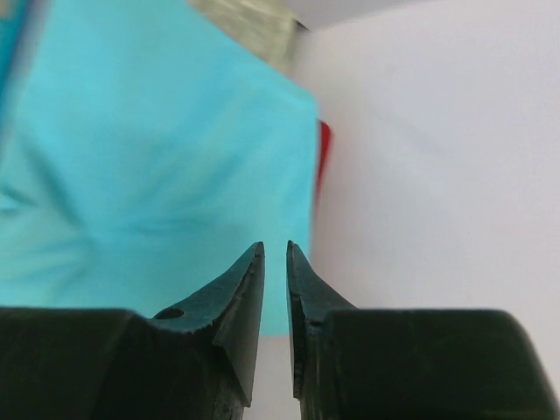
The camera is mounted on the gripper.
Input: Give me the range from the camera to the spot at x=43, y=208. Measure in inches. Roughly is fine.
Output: 6 inches.
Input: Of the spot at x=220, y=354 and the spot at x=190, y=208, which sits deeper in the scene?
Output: The spot at x=190, y=208.
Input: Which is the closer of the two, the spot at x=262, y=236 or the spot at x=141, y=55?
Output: The spot at x=141, y=55.
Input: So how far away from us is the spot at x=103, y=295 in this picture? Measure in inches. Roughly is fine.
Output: 7 inches.
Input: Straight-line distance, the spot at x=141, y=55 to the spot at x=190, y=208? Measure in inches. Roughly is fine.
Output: 4 inches.
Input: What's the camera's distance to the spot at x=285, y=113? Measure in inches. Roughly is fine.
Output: 11 inches.
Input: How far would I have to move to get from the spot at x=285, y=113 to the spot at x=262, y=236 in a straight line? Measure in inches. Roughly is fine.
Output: 4 inches.
